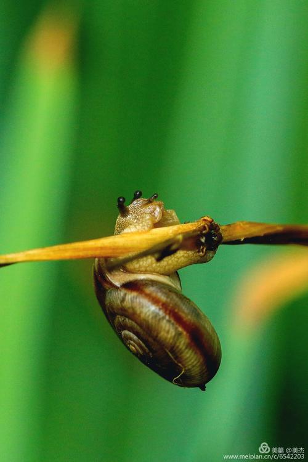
Q: How far away from the viewer does the surface at [284, 356] sit? Roughly is fine.
A: roughly 4 inches
Q: How far away from the viewer does the snail shell near [158, 323] sit? Roughly is fine.
A: roughly 3 inches
Q: How far away from the viewer does the surface at [265, 129] sit? Roughly is fine.
A: roughly 4 inches
Q: How far away from the viewer does the surface at [90, 358] sit? Roughly is fine.
A: roughly 4 inches
Q: How far away from the viewer does the surface at [289, 352] sit? Roughly is fine.
A: roughly 4 inches
Q: Now find how far the surface at [90, 358] is from the surface at [284, 356]. Roughly is fine.
A: roughly 1 inch
